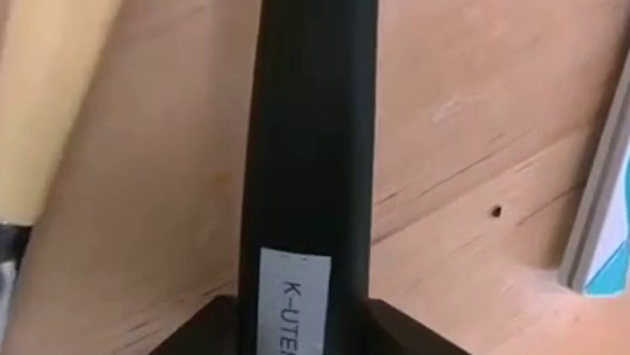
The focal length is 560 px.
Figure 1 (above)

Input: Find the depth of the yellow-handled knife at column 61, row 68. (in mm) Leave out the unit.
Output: 84
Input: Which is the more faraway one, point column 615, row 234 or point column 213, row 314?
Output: point column 615, row 234
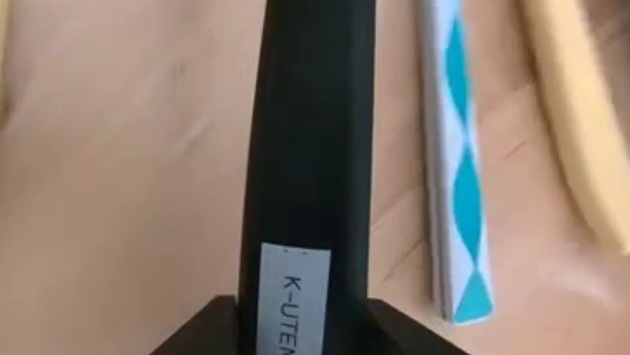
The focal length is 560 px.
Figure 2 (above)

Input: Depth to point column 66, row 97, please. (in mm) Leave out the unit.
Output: 120
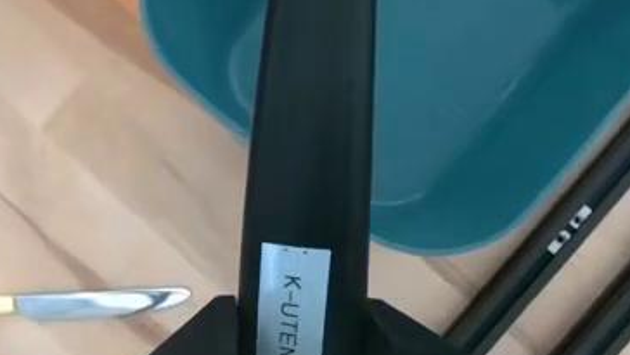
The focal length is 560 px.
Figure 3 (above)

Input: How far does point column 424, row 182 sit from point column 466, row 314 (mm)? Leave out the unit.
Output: 80
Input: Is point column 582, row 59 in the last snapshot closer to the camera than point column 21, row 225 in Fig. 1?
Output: No
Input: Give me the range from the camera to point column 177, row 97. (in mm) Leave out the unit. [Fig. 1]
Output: 99
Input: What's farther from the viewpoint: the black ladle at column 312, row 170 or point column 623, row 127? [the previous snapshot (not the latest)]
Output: point column 623, row 127
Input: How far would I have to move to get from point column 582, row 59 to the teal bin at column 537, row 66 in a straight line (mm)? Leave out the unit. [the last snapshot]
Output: 47
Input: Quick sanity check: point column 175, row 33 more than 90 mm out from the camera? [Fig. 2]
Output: Yes
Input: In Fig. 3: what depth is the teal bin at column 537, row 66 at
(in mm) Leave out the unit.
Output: 345
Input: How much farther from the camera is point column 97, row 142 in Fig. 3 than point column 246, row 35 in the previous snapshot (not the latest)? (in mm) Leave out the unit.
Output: 201
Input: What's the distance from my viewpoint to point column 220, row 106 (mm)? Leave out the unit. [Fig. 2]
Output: 136
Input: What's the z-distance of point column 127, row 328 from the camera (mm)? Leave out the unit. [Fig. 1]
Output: 106
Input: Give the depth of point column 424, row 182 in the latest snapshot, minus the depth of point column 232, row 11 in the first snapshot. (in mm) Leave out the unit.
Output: 236
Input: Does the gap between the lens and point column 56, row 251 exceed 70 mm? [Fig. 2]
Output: Yes
